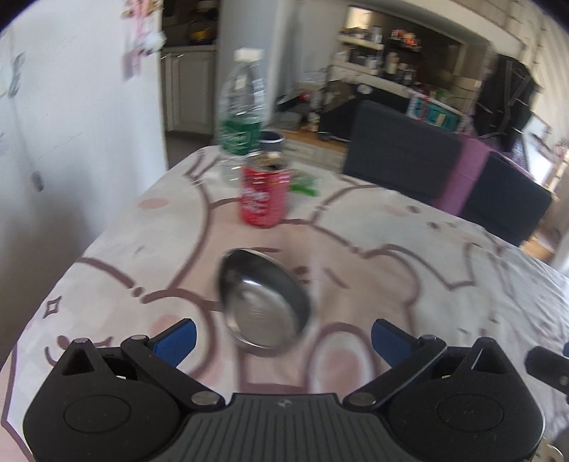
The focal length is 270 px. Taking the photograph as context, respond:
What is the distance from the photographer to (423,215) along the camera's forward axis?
18.12 inches

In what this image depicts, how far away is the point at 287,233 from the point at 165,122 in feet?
7.770

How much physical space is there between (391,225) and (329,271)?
16.8 centimetres

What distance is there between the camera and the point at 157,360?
77 mm

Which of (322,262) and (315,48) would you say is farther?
(315,48)

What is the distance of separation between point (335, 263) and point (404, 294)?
103 mm

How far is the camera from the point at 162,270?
0.977 ft

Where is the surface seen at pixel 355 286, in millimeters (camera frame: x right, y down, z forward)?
(90, 33, 324)

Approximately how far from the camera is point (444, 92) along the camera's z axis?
1.390 meters

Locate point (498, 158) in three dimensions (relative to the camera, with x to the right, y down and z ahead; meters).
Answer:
(0.795, -0.374, 0.686)

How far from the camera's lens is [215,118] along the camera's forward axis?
1955 millimetres

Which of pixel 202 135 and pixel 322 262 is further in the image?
pixel 202 135

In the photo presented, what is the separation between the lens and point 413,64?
1371mm

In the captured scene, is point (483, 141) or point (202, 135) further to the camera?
point (202, 135)

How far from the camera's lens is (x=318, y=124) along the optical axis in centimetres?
187.2

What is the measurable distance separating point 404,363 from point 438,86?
2.386 metres

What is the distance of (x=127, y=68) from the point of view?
0.587 m
